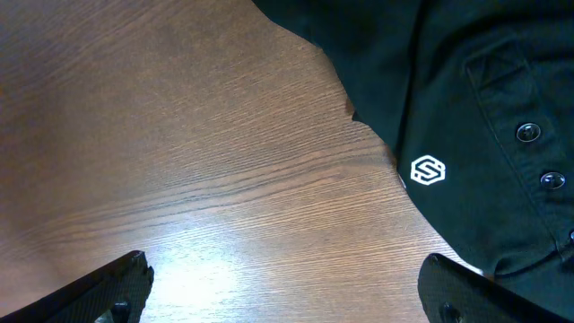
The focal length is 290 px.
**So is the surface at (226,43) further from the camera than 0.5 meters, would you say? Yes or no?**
no

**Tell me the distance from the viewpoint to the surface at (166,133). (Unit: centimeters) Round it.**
Approximately 28 centimeters.

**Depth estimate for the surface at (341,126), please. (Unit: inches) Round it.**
I'd estimate 9 inches.

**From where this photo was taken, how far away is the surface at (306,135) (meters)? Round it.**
0.24 meters.

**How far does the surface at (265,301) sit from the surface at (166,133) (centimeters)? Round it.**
They're about 20 centimeters apart.

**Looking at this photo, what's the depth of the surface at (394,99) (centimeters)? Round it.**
Estimated at 19 centimeters.

